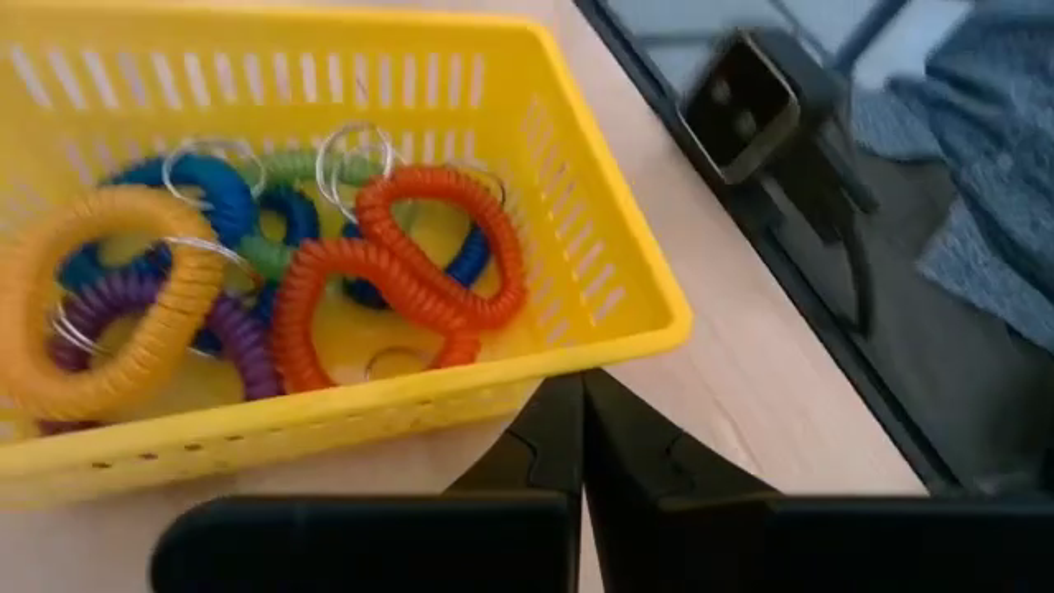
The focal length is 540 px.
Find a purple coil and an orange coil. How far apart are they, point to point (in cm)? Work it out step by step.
Purple coil: at (122, 294), depth: about 12.4 cm
Orange coil: at (419, 182), depth: about 15.4 cm
Offset across the image: about 7.1 cm
Depth offset = 15.4 - 12.4 = 3.0 cm
Total distance = sqrt(offset across the image^2 + depth offset^2) = sqrt(7.1^2 + 3.0^2) = 7.7 cm
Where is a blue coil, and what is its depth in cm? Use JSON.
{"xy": [466, 266], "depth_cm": 16.5}
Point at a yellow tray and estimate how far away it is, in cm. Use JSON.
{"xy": [129, 76], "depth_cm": 13.8}
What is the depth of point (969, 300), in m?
0.473
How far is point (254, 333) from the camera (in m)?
0.129
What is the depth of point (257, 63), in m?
0.145
